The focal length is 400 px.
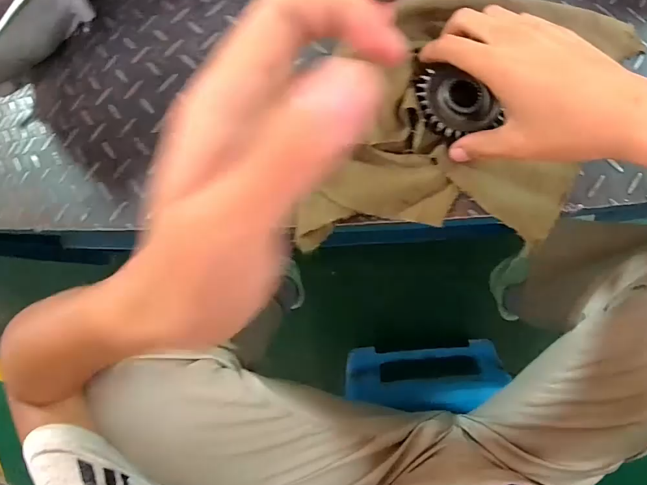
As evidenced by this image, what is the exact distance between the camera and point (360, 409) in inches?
18.69

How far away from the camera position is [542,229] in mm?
259

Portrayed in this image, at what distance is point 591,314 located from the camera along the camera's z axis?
33.6 cm

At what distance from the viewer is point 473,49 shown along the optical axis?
217mm

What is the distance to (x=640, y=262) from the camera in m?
0.294

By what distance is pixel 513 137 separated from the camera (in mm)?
218

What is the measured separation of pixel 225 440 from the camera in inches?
12.94

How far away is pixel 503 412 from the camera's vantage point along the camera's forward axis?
0.444 meters

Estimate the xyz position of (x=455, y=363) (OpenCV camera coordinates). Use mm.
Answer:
(263, 256, 769)

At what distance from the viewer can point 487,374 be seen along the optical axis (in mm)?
704
